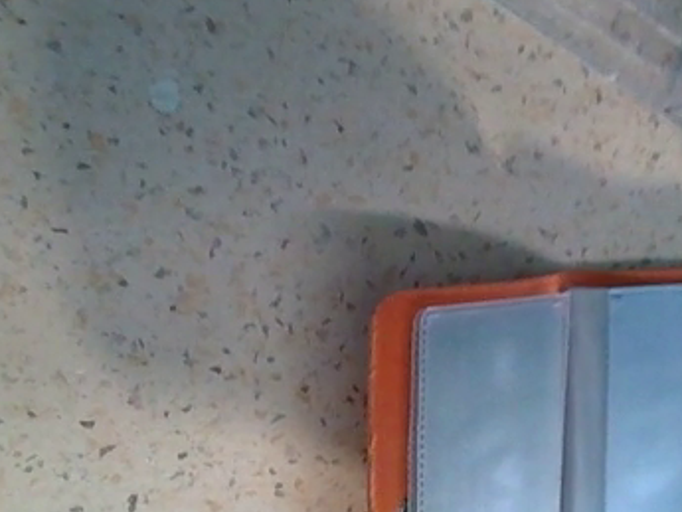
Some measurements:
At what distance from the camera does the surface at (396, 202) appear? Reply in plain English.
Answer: Roughly 0.200 meters from the viewpoint.
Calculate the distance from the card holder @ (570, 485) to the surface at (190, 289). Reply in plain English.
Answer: About 0.115 meters.
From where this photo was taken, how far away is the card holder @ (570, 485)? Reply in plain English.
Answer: 0.210 meters or so.
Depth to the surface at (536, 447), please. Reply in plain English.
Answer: 0.197 meters, roughly.
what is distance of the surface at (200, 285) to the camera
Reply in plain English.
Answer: Depth: 0.183 meters.
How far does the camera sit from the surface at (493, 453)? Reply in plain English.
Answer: Estimated at 0.187 meters.
